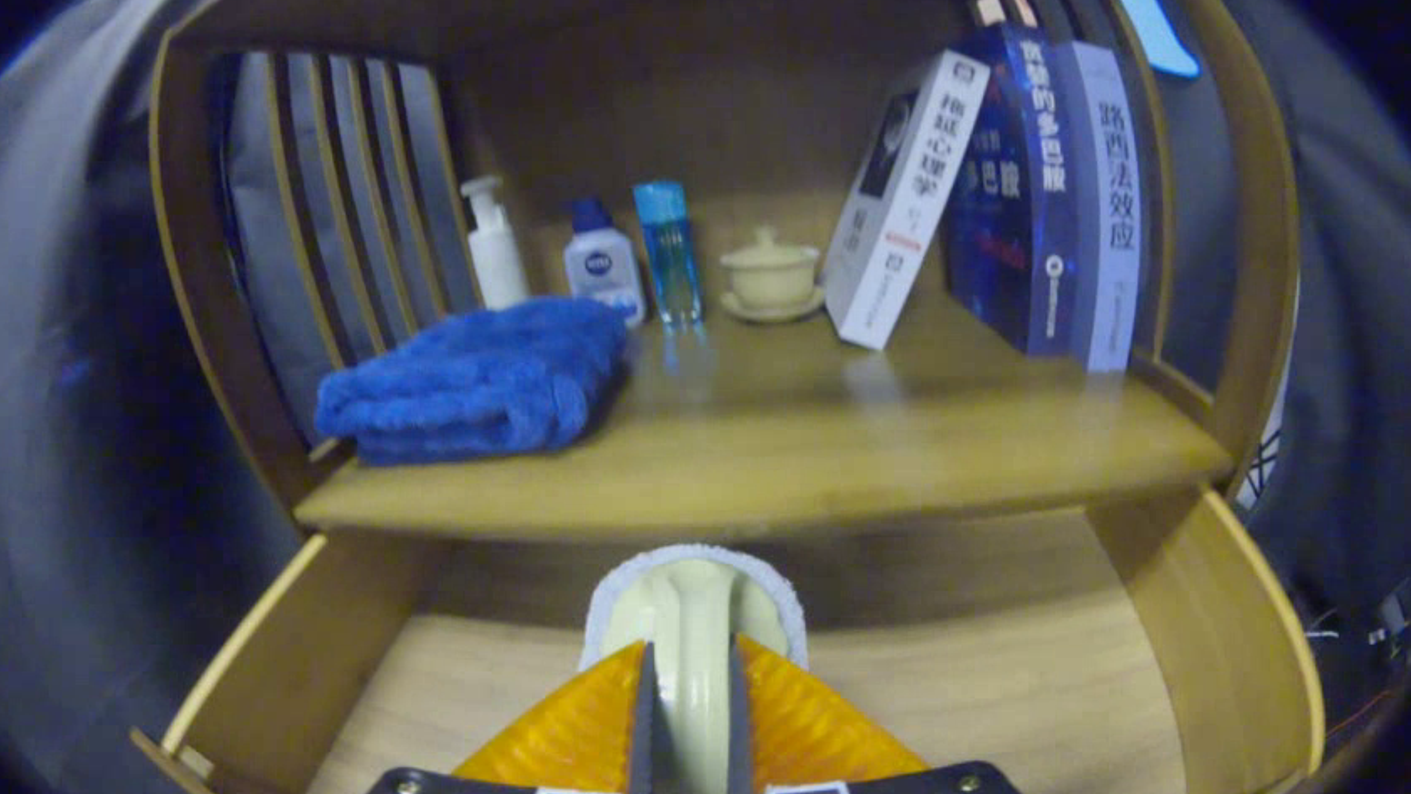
If you kept only the pixel columns with index below width / 2, would the part of the folded blue towel at pixel column 479, row 381 still be visible? -> Yes
Would turning the camera right swing it away from or toward the open light wooden drawer at pixel column 1099, row 719? -> Toward
